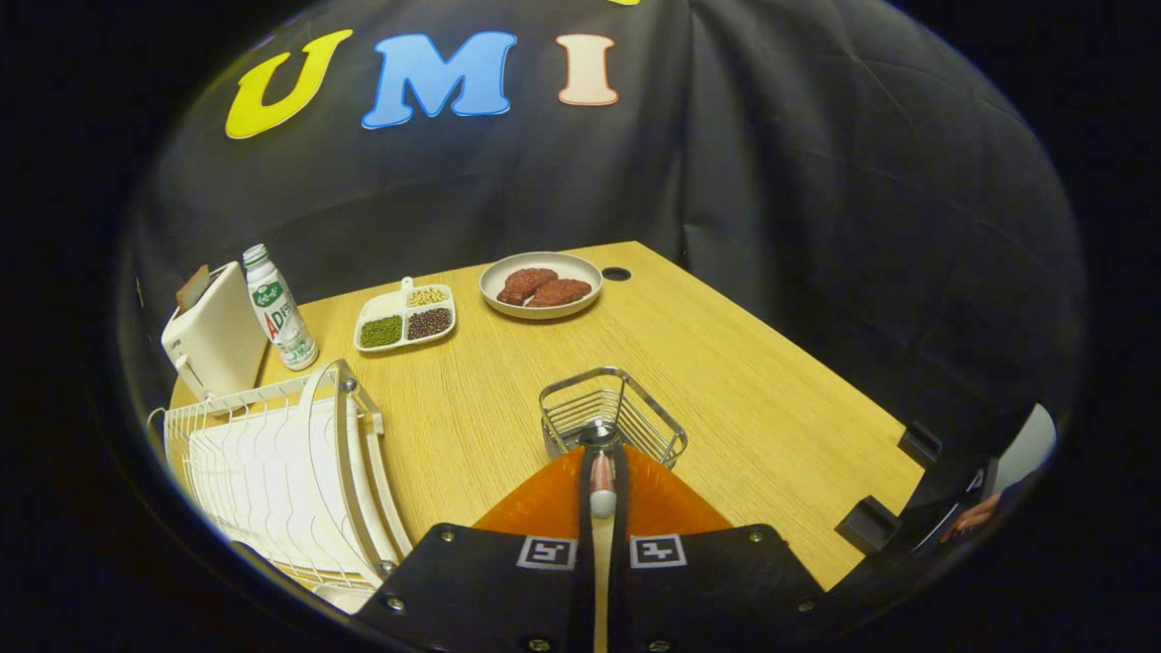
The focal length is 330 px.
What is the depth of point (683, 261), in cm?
102.5
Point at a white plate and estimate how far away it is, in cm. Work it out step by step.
Location: (566, 264)
Edge pixels: (480, 285), (603, 285)
Size in the image = 603 − 480 = 123 px
True size ≈ 20.0 cm
Distance = focal length × true size / size in the image = 330 × 20.0 / 123 = 53.7 cm
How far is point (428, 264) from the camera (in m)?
0.676
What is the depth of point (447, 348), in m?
0.395
